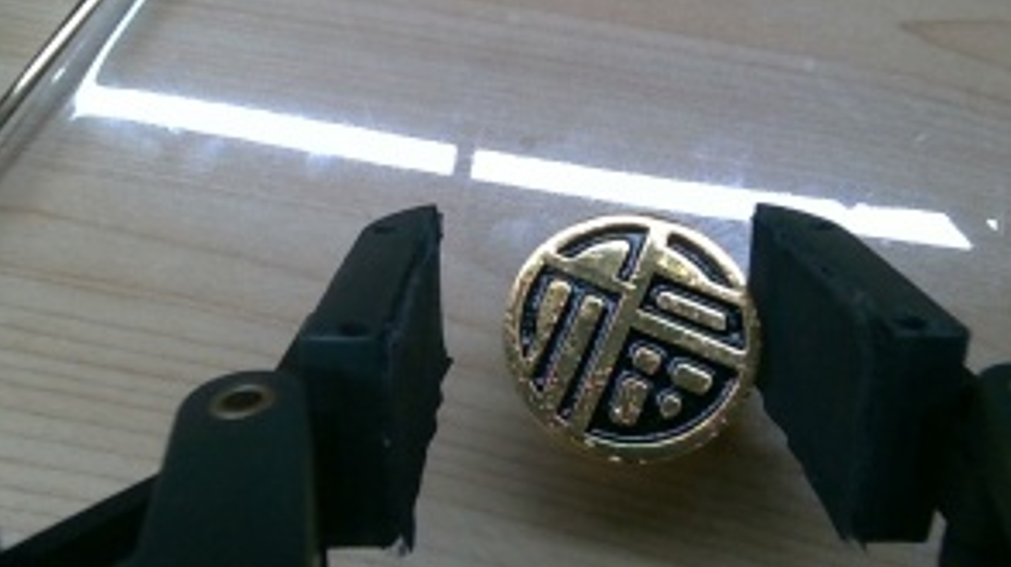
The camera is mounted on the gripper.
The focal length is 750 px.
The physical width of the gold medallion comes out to 2.8 centimeters.
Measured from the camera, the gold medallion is 9.7 centimeters away.
